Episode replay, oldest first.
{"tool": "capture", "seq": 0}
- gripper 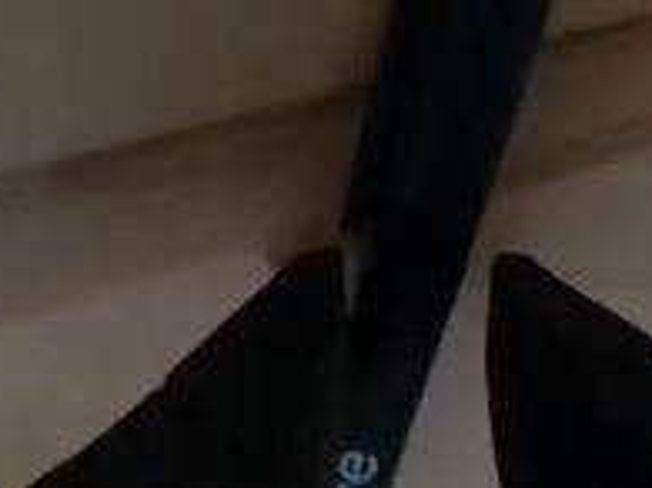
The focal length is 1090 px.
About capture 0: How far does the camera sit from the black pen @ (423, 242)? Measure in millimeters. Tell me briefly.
Looks like 102 mm.
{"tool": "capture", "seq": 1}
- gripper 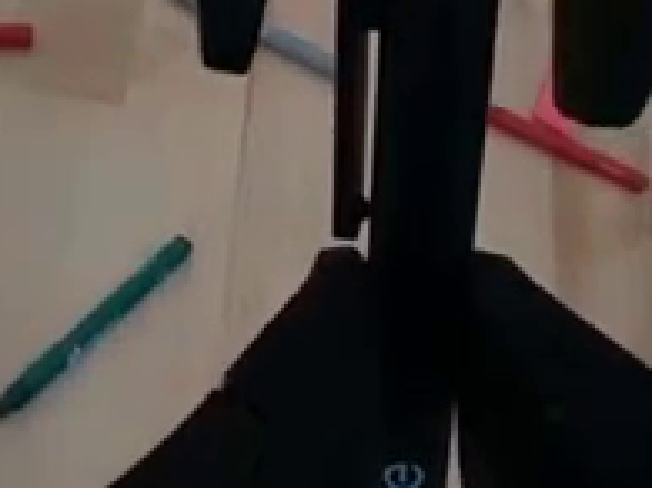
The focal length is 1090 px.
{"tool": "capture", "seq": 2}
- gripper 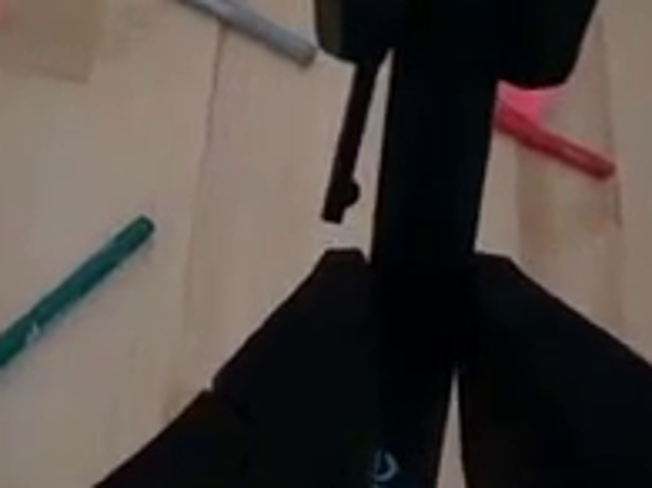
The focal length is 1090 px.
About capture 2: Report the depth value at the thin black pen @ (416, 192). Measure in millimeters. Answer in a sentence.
That's 96 mm.
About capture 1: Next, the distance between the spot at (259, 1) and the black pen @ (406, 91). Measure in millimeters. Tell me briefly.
Just about 16 mm.
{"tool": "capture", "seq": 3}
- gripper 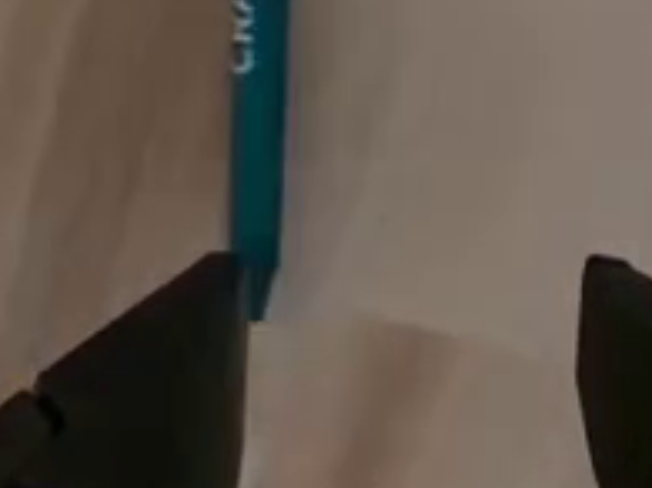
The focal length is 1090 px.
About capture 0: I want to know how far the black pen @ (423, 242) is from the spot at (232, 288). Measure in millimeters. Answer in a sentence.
I'd say 24 mm.
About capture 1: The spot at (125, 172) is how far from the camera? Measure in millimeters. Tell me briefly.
Roughly 397 mm from the viewpoint.
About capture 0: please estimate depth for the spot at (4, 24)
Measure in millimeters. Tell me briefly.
Roughly 102 mm from the viewpoint.
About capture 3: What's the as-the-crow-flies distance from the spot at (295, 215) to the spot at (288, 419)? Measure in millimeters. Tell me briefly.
roughly 34 mm
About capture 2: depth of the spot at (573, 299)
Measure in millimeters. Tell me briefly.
Approximately 444 mm.
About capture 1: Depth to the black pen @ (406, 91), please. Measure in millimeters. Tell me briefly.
93 mm from the camera.
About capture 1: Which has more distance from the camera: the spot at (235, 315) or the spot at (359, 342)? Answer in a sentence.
It's the spot at (235, 315).
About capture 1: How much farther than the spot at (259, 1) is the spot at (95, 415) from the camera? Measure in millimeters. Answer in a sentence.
The spot at (95, 415) is farther by 275 mm.
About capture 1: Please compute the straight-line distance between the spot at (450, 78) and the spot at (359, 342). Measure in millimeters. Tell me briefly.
Somewhere around 24 mm.
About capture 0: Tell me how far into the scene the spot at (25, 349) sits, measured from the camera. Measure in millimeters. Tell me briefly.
Approximately 121 mm.
